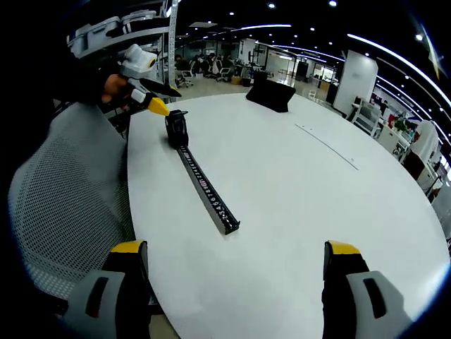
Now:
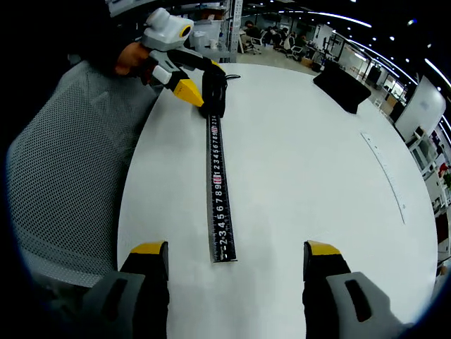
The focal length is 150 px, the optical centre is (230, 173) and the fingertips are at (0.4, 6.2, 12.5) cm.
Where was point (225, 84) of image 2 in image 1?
[183, 119]
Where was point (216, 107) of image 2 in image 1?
[182, 140]
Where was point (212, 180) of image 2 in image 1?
[200, 186]
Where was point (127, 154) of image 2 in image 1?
[119, 195]
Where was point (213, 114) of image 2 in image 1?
[180, 145]
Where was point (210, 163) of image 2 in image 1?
[194, 175]
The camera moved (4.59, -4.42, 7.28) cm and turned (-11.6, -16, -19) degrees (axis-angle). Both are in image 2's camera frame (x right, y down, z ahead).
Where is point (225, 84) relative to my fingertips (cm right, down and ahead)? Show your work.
Match in image 1: (183, 119)
Lens distortion: too large to triangulate
Depth by eye ~ 24.0 cm
Right of the camera ~ -1.0 cm
Down from the camera ~ -16.3 cm
From the fingertips = (right, down, depth) - fingertips = (-1.0, -16.3, 24.0) - (0.4, 6.2, 12.5) = (-1.4, -22.5, 11.5) cm
Between the fingers? no
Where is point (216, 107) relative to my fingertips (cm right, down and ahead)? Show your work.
Match in image 1: (182, 140)
Lens distortion: too large to triangulate
Depth by eye ~ 25.6 cm
Right of the camera ~ -2.6 cm
Down from the camera ~ -12.1 cm
From the fingertips = (right, down, depth) - fingertips = (-2.6, -12.1, 25.6) - (0.4, 6.2, 12.5) = (-3.0, -18.3, 13.1) cm
Between the fingers? no
